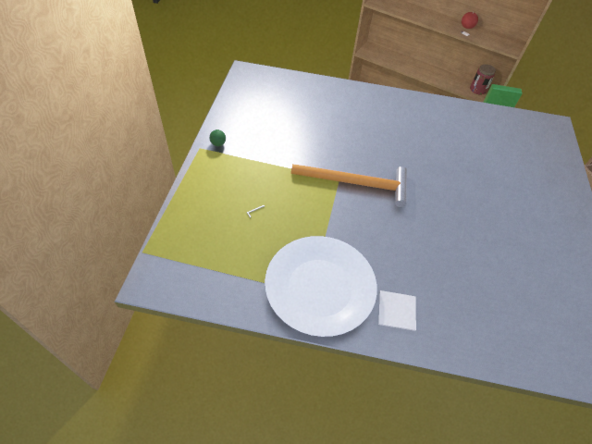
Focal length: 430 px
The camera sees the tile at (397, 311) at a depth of 856 mm.
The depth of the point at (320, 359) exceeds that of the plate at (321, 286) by 767 mm.
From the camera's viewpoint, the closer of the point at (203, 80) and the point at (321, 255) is the point at (321, 255).
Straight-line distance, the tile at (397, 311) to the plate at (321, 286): 160 mm.
